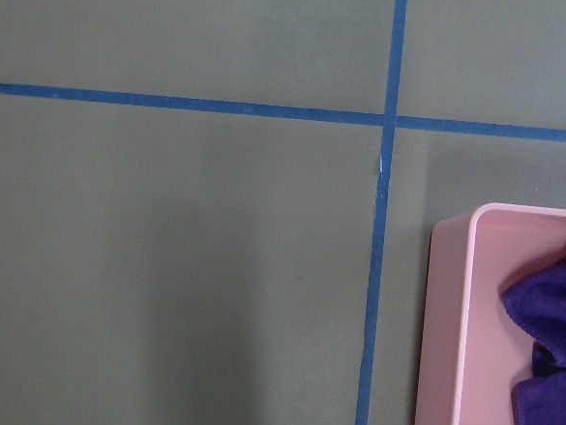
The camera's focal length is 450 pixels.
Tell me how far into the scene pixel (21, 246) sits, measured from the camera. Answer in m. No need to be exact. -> Approximately 0.38 m.
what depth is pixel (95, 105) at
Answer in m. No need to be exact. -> Approximately 0.39 m.
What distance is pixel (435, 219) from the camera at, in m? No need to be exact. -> Approximately 0.38 m.
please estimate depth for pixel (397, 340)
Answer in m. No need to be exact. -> Approximately 0.38 m.
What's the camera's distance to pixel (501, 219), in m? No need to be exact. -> Approximately 0.34 m.
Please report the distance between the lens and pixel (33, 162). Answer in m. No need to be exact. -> Approximately 0.39 m.
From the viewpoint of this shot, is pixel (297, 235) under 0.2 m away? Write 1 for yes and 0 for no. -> 0
